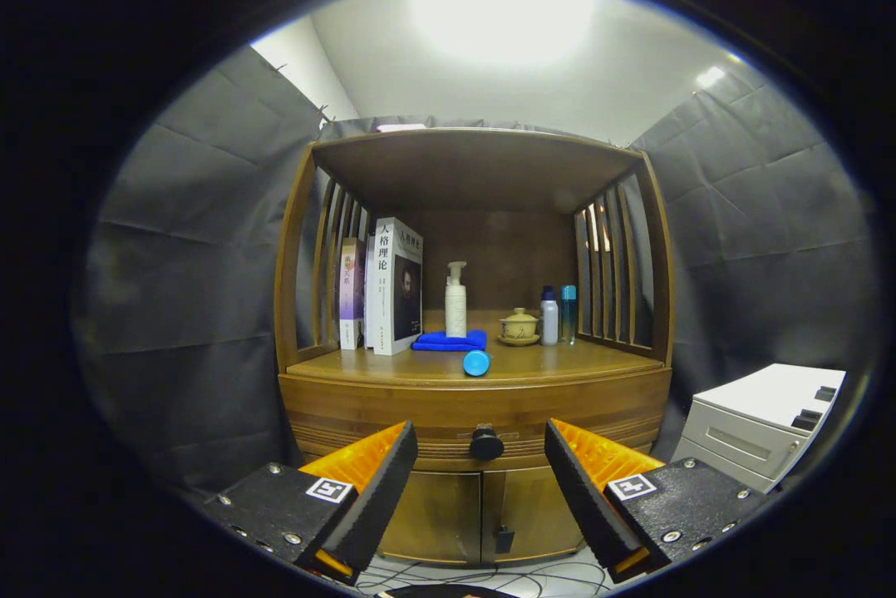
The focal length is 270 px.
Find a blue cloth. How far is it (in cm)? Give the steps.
Position in the image: (431, 341)
Edges: (413, 343), (485, 340)
Apparent size = sqrt((485 - 413)^2 + (343 - 340)^2) = 72 px
Real size ≈ 13.8 cm
Depth = focal length * real size / apparent size = 270 * 13.8 / 72 = 51.8 cm
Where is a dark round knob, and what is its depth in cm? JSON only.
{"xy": [487, 445], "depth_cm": 25.0}
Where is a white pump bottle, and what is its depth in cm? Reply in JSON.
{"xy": [454, 289], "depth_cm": 56.4}
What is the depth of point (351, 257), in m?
0.477
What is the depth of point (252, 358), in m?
0.683
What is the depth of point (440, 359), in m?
0.422
